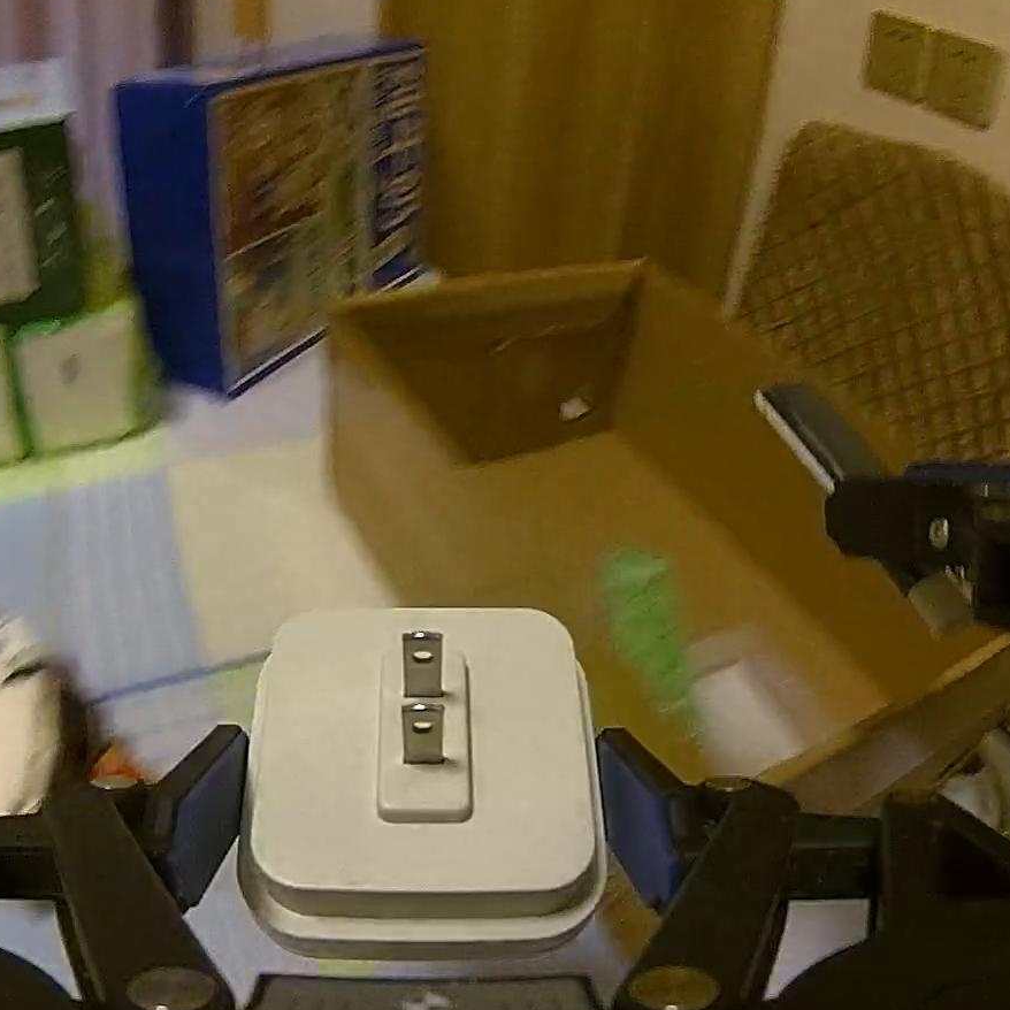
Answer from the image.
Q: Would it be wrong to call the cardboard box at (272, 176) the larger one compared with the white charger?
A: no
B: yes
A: A
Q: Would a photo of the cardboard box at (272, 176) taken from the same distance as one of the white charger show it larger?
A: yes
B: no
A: A
